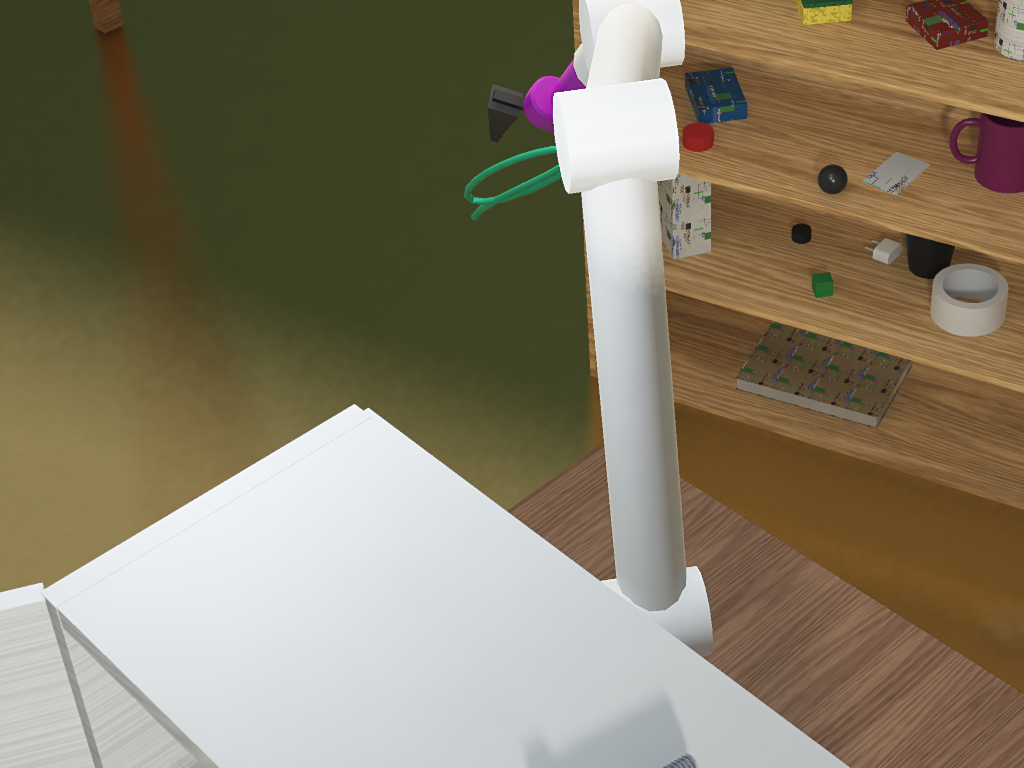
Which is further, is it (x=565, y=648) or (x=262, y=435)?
(x=262, y=435)

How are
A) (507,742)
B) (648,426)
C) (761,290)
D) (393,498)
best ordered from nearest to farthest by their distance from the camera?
(507,742), (393,498), (648,426), (761,290)

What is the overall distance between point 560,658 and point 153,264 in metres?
2.60

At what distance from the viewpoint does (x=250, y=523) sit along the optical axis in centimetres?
100.3

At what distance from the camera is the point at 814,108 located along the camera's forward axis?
2892 millimetres

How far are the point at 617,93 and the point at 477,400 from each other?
5.724 ft

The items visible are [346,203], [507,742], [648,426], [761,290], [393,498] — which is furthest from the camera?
[346,203]

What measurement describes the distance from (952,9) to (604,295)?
135.9 centimetres

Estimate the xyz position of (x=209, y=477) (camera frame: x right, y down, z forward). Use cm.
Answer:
(-44.3, 13.7, 301.5)

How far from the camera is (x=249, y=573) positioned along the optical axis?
977mm

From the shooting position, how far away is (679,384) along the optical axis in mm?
3094

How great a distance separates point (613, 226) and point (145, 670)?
0.58 m

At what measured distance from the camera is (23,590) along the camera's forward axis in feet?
3.21

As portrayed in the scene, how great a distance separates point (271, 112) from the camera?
147.92 inches

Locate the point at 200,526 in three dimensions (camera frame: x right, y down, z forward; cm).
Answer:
(-15.2, 6.9, 100.4)

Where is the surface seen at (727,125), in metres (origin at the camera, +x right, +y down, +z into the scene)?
(0.300, -0.360, 2.873)

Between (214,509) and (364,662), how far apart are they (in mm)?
131

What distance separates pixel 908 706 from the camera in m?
1.71

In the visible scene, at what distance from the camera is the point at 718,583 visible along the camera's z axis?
6.013ft

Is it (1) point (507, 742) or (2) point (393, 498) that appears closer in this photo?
(1) point (507, 742)

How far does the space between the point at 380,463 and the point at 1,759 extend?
240mm

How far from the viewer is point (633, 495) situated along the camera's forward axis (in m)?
1.50

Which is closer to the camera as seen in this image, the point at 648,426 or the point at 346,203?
the point at 648,426
